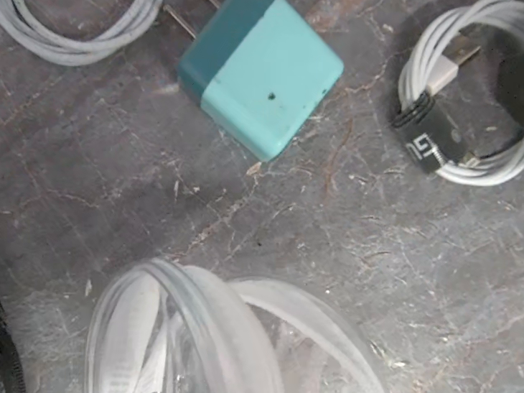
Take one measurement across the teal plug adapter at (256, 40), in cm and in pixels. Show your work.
Physical span ~ 4.3 cm
Endpoints: (200, 106), (288, 3)
Apparent span = sqrt((288 - 200)**2 + (106 - 3)**2) = 135 px
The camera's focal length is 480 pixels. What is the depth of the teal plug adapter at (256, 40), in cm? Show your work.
Depth = focal length * physical span / apparent span = 480 * 4.3 / 135 = 15.3 cm
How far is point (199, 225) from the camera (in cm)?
18.9
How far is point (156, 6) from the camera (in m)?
0.179
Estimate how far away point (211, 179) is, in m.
0.188
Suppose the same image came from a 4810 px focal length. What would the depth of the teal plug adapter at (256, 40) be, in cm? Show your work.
Depth = focal length * physical span / apparent span = 4810 * 4.3 / 135 = 153.2 cm
